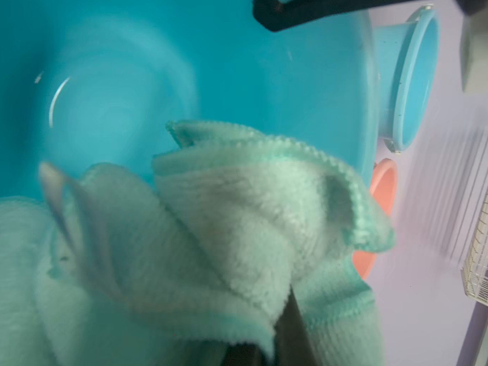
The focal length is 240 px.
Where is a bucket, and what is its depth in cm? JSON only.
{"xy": [406, 44], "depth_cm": 34.9}
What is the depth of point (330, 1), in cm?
10.2
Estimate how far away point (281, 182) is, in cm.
7.0
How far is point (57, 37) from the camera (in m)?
0.169
